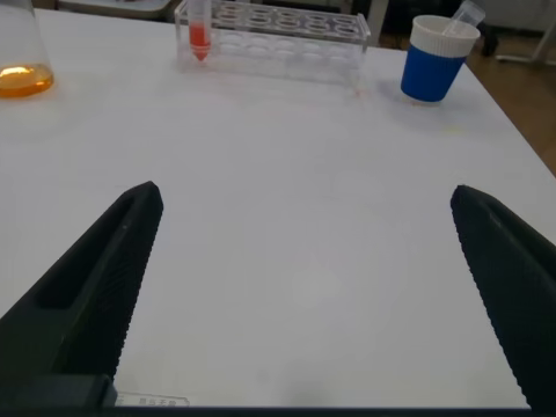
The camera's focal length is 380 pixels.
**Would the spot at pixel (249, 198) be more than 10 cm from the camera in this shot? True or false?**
true

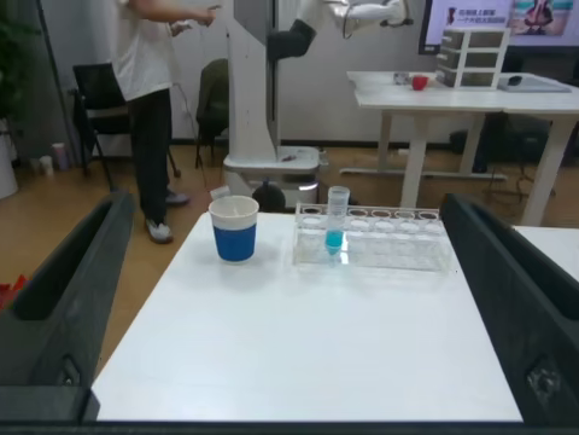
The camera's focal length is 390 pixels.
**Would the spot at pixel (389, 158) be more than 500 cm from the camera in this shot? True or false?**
false

